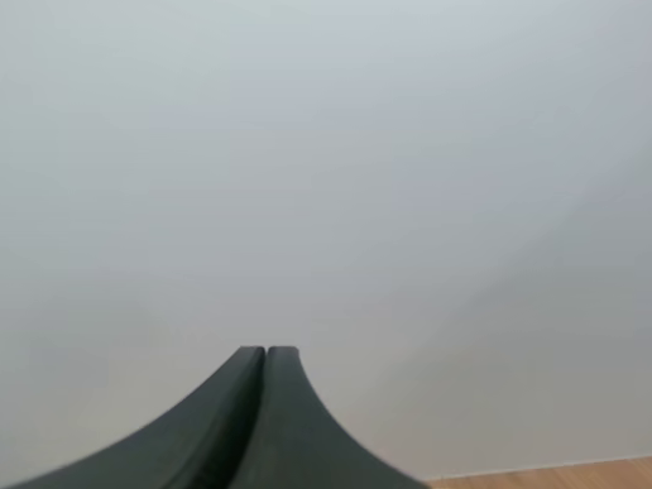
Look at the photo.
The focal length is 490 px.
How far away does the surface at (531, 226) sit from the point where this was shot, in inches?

The distance between the lens and the surface at (531, 226) is 20 in.

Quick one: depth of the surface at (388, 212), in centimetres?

The distance from the camera to the surface at (388, 212) is 50 cm.

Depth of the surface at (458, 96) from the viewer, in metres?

In camera coordinates, the surface at (458, 96) has a depth of 0.48 m.

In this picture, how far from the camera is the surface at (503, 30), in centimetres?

Along the camera's viewing axis, the surface at (503, 30) is 46 cm out.

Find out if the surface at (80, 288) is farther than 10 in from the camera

Yes

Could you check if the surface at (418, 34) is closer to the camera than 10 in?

No

